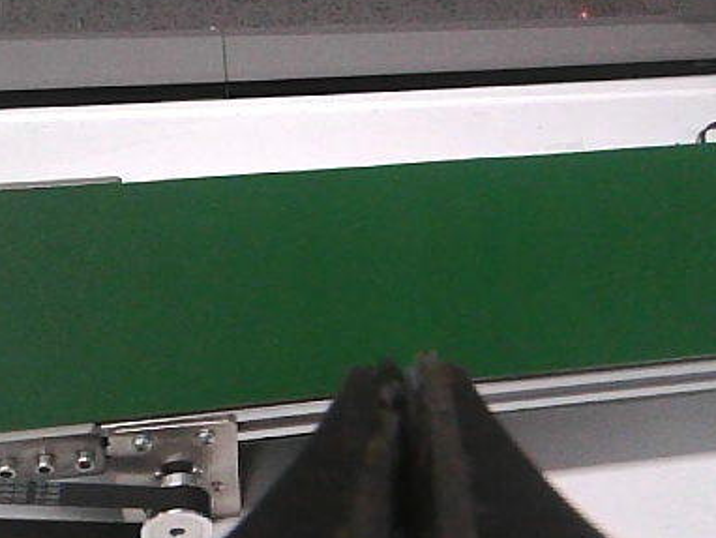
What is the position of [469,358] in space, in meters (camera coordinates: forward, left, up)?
(0.395, -0.048, -0.039)

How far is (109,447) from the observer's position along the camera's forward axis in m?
0.372

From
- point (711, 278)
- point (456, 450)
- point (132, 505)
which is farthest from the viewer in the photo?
point (711, 278)

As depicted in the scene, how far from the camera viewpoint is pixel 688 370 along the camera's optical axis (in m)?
0.396

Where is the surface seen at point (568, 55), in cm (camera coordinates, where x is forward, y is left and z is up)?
(67.0, -15.7, 15.9)

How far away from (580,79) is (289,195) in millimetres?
316

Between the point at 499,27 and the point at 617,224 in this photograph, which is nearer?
the point at 617,224

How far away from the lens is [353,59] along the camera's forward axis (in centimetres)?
65.0

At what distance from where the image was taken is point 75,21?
1.954 feet

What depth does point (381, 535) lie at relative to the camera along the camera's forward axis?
0.082 meters

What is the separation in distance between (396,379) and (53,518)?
0.302 m

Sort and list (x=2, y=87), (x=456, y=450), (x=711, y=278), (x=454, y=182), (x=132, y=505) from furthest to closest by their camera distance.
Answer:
(x=2, y=87)
(x=454, y=182)
(x=711, y=278)
(x=132, y=505)
(x=456, y=450)

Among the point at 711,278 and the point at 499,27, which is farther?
the point at 499,27

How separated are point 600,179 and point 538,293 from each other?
0.096 meters

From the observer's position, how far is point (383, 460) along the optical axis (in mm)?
93

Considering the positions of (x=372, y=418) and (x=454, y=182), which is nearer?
(x=372, y=418)

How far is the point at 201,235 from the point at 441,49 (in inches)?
11.18

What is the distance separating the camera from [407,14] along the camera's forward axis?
61.6 cm

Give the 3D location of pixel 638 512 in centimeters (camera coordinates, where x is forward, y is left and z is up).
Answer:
(42.3, -12.8, -11.1)

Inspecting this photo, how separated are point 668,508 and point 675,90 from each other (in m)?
0.358

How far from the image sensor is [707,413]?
46.2cm

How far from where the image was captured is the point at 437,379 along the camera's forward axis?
0.111 m

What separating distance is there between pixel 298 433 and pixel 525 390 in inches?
3.84
